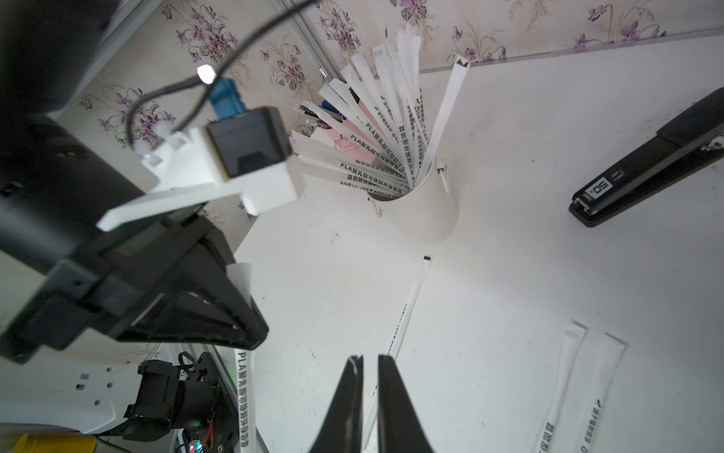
From where the picture was taken, the surface at 291,318 is about 45 centimetres away.
The distance from the camera to the surface at 528,59 is 44 centimetres.
The distance from the camera to the surface at 666,338 is 22 centimetres.
Between the surface at 212,241 and the surface at 514,35, the one more in the foreground is the surface at 212,241.
From the viewpoint of this photo, the surface at 394,249 is 40 centimetres away.
The picture puts the surface at 608,94 at a depth of 34 centimetres.
